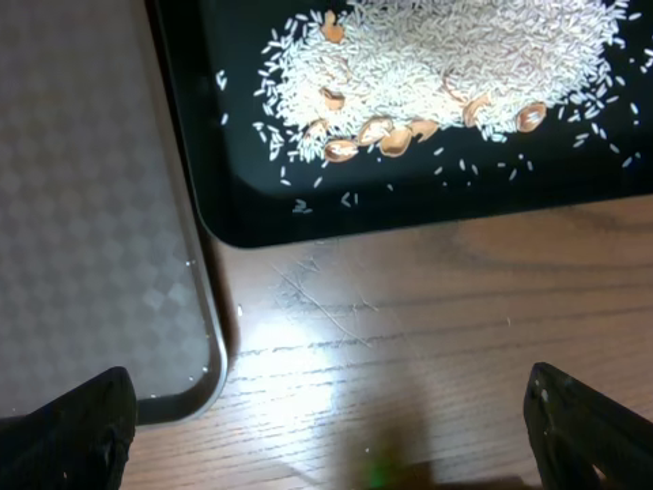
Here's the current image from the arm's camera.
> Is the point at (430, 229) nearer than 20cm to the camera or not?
no
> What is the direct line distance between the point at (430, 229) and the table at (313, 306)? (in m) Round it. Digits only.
0.09
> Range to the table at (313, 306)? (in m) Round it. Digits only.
0.28
